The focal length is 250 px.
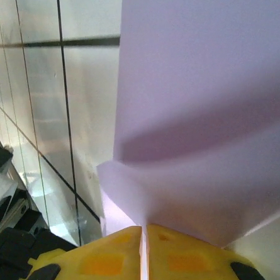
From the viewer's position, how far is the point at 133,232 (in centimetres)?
8.1

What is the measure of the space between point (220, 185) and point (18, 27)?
22.9 centimetres

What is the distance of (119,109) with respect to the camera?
105 mm

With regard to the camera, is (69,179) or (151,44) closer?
(151,44)

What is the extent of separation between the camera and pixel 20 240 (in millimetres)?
142

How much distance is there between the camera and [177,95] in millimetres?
76

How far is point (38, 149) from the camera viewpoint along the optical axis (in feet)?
0.820

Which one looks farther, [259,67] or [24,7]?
[24,7]

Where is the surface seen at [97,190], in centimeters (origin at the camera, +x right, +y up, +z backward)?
(-2.4, -2.9, -14.3)

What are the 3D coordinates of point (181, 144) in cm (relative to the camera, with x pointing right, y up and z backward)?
(1.2, -0.1, -7.6)

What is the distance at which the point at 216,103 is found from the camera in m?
0.065

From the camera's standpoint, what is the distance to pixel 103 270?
7.2 cm

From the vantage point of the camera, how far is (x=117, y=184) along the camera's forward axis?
11.3cm

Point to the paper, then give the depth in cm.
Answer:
(221, 118), 6.4 cm

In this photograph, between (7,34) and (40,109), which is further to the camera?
(7,34)

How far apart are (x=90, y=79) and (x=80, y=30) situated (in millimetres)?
24

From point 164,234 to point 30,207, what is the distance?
143 millimetres

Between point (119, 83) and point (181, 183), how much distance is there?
0.159 ft
